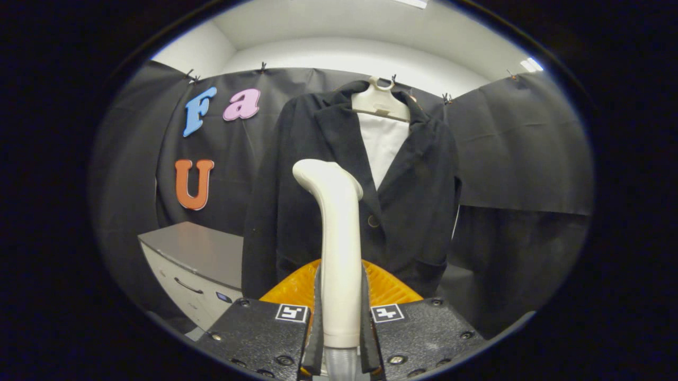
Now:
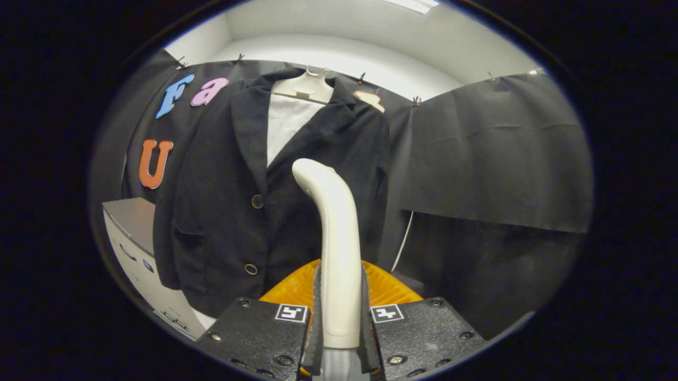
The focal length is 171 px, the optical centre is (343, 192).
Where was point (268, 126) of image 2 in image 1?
[365, 147]
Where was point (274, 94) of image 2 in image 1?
[357, 112]
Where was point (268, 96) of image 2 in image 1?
[355, 114]
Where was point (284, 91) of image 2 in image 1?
[362, 107]
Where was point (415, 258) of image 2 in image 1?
[463, 248]
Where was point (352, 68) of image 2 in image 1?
[382, 70]
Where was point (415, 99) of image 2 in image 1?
[445, 96]
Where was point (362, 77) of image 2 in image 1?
[394, 79]
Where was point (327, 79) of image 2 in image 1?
[393, 93]
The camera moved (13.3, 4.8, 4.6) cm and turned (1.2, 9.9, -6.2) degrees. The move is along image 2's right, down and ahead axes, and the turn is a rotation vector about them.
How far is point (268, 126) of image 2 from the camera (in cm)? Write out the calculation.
Match in image 1: (365, 147)
Lens distortion: too large to triangulate
Estimated depth ≈ 26.2 cm
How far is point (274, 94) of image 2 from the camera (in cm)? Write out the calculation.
Match in image 1: (357, 112)
Lens distortion: too large to triangulate
Estimated depth ≈ 27.7 cm
